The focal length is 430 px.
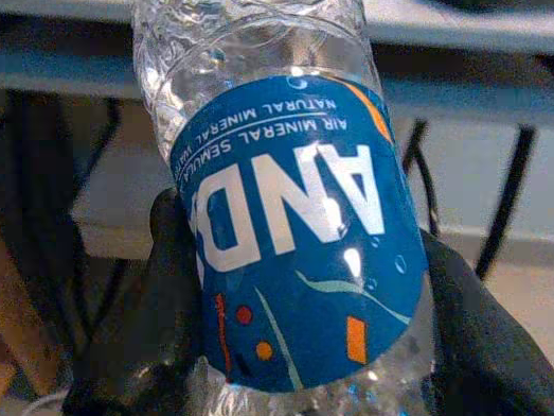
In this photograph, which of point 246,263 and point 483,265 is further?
point 483,265

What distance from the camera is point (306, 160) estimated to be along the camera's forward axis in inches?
2.56

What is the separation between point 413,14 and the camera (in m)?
0.28

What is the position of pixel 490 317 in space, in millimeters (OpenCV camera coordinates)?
(32, 16, 65)

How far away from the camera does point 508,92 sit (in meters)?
0.35

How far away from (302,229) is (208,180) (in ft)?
0.06

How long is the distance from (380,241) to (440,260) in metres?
0.01

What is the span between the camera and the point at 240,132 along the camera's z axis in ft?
0.22

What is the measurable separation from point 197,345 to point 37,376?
73.5cm

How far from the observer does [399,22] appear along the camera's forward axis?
0.27m

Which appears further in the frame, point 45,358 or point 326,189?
point 45,358

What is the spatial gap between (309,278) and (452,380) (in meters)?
0.03

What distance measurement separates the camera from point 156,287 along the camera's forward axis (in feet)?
0.21

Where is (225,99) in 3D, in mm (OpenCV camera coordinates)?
(-9, -18, 71)

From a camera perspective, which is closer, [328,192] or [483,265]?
[328,192]

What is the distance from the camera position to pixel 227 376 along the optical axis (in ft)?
0.21

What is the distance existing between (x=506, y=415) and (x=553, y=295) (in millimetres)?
1120

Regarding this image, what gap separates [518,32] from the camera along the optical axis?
0.898 ft

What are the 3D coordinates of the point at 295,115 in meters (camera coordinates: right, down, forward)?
(0.003, -0.015, 0.068)

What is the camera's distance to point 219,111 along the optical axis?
0.07 meters

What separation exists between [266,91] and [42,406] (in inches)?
32.81
